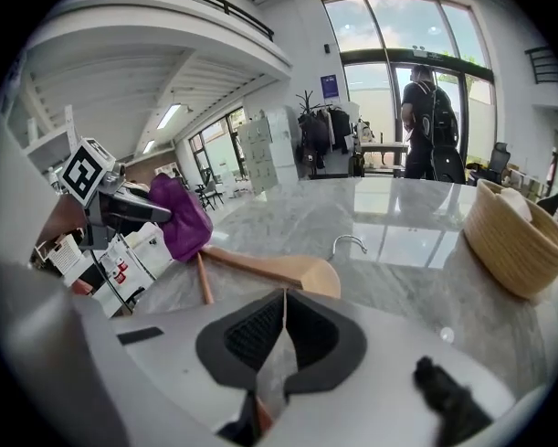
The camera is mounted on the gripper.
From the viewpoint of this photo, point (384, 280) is 13 centimetres away.
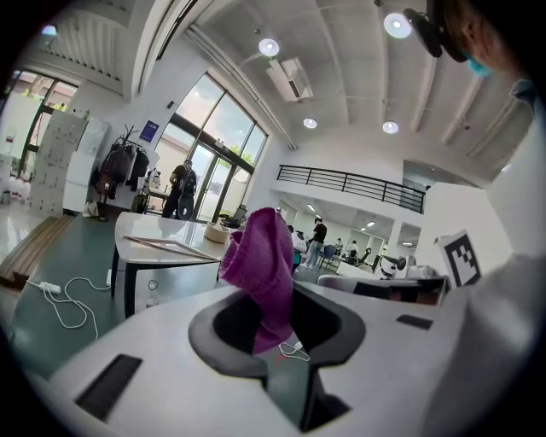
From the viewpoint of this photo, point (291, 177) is 585 centimetres away.
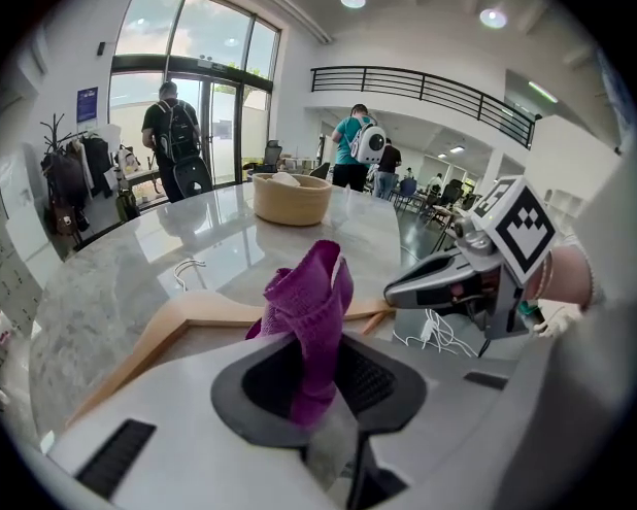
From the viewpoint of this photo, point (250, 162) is 346 centimetres away.
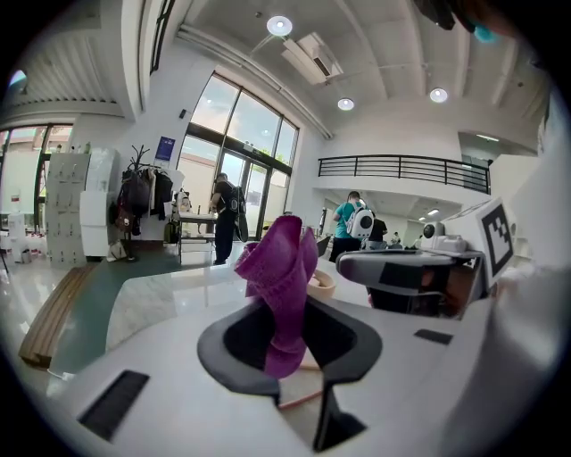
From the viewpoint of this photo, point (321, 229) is 683 centimetres away.
